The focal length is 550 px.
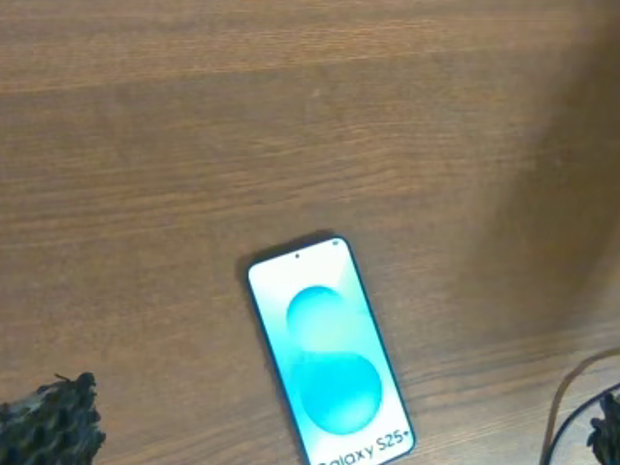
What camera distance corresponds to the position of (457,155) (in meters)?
0.423

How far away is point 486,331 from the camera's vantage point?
0.405m

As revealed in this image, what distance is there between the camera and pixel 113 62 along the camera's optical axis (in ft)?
1.269

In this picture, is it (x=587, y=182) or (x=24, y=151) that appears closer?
(x=24, y=151)

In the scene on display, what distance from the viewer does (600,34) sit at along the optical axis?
1.530 ft

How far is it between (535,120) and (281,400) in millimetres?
301

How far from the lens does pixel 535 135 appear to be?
1.437 ft

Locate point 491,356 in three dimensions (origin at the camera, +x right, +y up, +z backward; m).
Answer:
(0.137, -0.094, -0.403)

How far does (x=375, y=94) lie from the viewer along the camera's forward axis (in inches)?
16.45

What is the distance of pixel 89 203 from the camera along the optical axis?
37.1 cm

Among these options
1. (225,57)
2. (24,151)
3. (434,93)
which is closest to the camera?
(24,151)

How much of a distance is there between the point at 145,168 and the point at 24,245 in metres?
0.088

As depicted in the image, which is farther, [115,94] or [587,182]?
[587,182]

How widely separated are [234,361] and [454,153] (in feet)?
0.746

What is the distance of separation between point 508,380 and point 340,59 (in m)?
0.276

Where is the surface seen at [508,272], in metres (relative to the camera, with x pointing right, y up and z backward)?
(0.155, -0.031, -0.415)

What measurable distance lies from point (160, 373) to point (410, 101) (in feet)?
0.879

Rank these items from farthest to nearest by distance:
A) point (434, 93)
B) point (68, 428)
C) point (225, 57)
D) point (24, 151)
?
point (434, 93) → point (225, 57) → point (24, 151) → point (68, 428)

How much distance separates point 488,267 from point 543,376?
94mm

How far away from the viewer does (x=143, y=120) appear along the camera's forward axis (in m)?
0.385

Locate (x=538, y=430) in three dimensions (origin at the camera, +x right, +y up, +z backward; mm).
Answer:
(173, -150, -401)

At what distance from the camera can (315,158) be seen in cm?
40.2
